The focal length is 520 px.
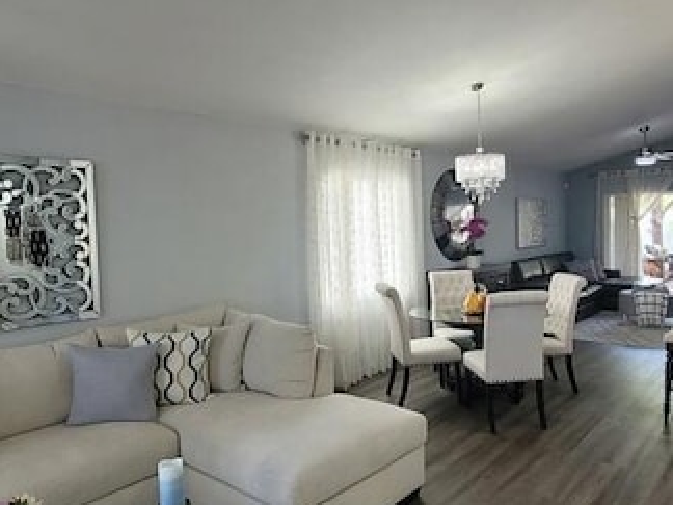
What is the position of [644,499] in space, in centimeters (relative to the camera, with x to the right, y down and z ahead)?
(168, 134, 262)

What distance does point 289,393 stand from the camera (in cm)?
309

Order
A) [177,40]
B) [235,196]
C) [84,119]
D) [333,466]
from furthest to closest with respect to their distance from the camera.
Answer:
[235,196] → [84,119] → [177,40] → [333,466]

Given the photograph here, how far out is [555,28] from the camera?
3258mm

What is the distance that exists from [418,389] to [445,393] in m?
0.27

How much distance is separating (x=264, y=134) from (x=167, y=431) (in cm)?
246

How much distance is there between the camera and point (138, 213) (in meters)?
3.65

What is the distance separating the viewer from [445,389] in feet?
15.2

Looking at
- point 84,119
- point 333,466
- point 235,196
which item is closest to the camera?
point 333,466

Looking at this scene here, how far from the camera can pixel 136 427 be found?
9.37ft

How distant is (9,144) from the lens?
313 cm

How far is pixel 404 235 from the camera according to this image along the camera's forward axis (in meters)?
5.45

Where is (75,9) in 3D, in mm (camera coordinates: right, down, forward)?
(-1161, -1109, 2497)

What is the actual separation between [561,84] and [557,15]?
1.47 m

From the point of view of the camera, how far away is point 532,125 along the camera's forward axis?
5603 millimetres

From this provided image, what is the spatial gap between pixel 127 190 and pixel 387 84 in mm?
1945

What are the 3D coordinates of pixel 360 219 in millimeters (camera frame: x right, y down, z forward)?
(270, -324, 5005)

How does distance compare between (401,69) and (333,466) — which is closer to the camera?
(333,466)

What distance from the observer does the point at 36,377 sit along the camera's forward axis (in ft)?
9.73

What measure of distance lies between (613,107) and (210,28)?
15.3 feet

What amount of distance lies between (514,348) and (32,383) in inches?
117

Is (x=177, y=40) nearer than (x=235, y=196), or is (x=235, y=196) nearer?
(x=177, y=40)
